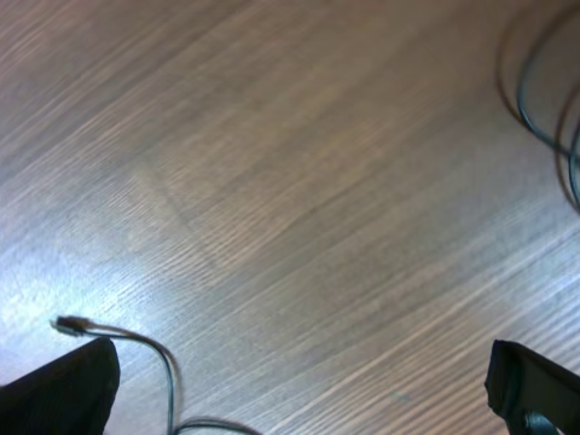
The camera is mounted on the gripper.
What's the z-distance of pixel (x=15, y=79) from the camera? Don't use digits. Answer: Twenty-nine centimetres
Say how far pixel (x=302, y=210) is from pixel (x=528, y=54). Don't use digits. Answer: Nineteen centimetres
which one is more distant pixel (x=525, y=365) or pixel (x=528, y=54) Answer: Pixel (x=528, y=54)
need distance pixel (x=76, y=203) to pixel (x=15, y=79)
Don't use digits. Answer: Ten centimetres
